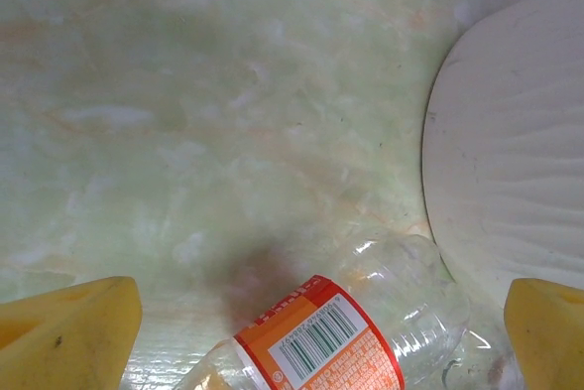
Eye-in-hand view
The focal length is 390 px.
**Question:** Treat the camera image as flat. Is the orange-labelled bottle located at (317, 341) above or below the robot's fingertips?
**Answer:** Below.

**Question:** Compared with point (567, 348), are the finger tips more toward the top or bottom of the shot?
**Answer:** Top.

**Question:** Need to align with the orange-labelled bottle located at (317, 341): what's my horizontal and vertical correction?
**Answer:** 0.1 cm left, then 5.1 cm down.

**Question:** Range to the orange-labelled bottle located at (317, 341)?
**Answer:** Around 13.4 cm.

